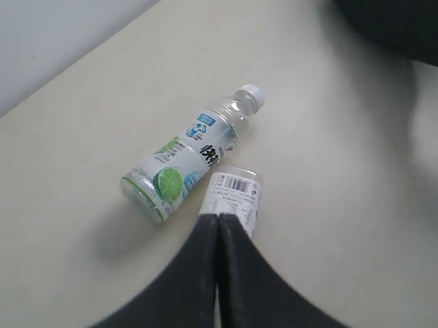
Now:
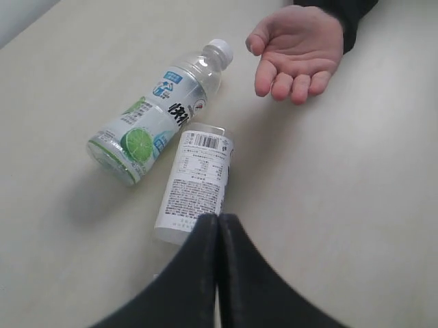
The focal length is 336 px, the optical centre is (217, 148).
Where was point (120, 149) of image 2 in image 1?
[152, 187]
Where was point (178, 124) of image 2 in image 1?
[208, 164]
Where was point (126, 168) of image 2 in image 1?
[155, 206]
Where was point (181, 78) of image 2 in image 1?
[214, 121]
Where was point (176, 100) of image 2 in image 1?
[208, 142]
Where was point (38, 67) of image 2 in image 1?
[80, 104]
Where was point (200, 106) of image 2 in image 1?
[231, 148]
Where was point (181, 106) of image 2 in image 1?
[212, 148]
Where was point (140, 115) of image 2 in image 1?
[173, 155]
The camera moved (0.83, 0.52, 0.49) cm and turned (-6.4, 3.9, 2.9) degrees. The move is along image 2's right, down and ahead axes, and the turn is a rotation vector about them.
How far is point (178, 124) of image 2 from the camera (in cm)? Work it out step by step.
In image 1: (208, 164)
Lens distortion: small
With the camera's turn undone = (208, 164) rotated by (6.4, -3.9, -2.9) degrees = (185, 127)
Parallax in x = 185 - 178 = 7 px, too small to triangulate
Estimated depth ~ 39.7 cm
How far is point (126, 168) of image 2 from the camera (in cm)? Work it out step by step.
In image 1: (155, 206)
Lens distortion: small
With the camera's turn undone = (155, 206) rotated by (6.4, -3.9, -2.9) degrees = (134, 172)
Parallax in x = 134 - 126 = 8 px, too small to triangulate
Estimated depth ~ 34.9 cm
